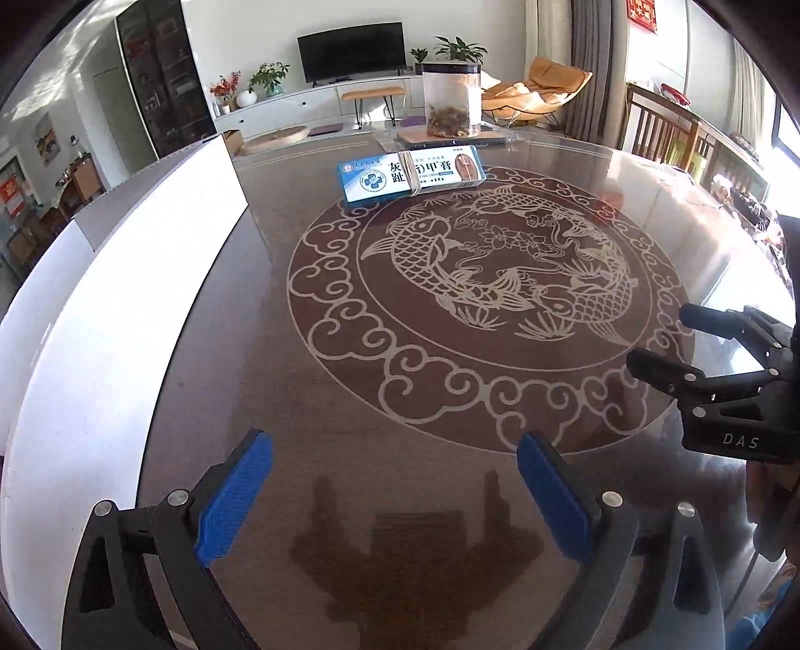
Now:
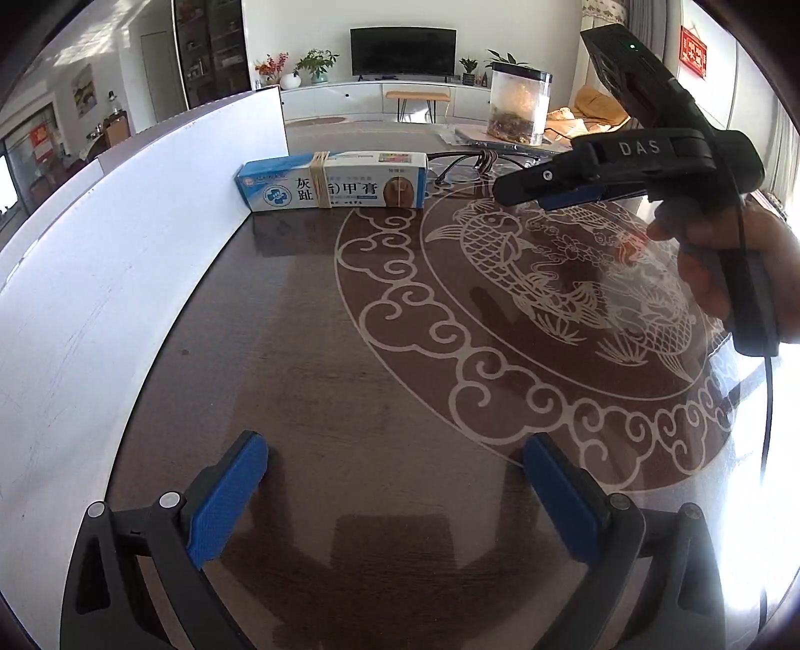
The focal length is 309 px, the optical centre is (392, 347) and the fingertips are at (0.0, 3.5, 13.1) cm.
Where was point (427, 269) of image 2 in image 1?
[361, 285]
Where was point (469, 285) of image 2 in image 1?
[396, 293]
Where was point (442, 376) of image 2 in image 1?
[372, 374]
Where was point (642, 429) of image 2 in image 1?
[565, 397]
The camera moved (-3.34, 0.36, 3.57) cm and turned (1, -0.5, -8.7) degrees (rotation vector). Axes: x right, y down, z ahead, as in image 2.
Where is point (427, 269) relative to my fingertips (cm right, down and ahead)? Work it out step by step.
Match in image 1: (361, 285)
Lens distortion: small
Without the rotation = (361, 285) rotated by (-1, 0.5, 8.7) degrees = (373, 287)
Parallax in x = 373 - 427 = -54 px
Pixels from centre = 373 - 392 = -19 px
Depth = (focal length * move right - pixels from centre * move ahead) / parallax = (309 * (-3.34) - (-19) * 3.57) / (-54) = (-1032.06 - (-67.83)) / (-54) = -964.23 / (-54) = 17.9 cm
Right of the camera = (x - centre x) * depth / focal length = (427 - 392) * 17.9 / 309 = 2.0 cm
Down from the camera = (y - centre y) * depth / focal length = (269 - 347) * 17.9 / 309 = -4.5 cm
From the fingertips = (right, down, depth) - fingertips = (2.0, -4.5, 17.9) - (0.0, 3.5, 13.1) = (2.0, -8.0, 4.8) cm
Would closing now pinch that exact spot? no
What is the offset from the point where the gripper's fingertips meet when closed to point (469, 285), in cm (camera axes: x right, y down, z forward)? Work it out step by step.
Match in image 1: (396, 293)
Lens distortion: small
Without the rotation = (396, 293) rotated by (-1, 0.5, 8.7) degrees = (406, 300)
Parallax in x = 406 - 469 = -63 px
Pixels from centre = 406 - 392 = 14 px
Depth = (focal length * move right - pixels from centre * move ahead) / parallax = (309 * (-3.34) - 14 * 3.57) / (-63) = (-1032.06 - 49.98) / (-63) = -1082.04 / (-63) = 17.2 cm
Right of the camera ≈ 4.4 cm
Down from the camera ≈ -3.6 cm
From the fingertips = (right, down, depth) - fingertips = (4.4, -3.6, 17.2) - (0.0, 3.5, 13.1) = (4.4, -7.1, 4.1) cm
Would closing now pinch that exact spot? no
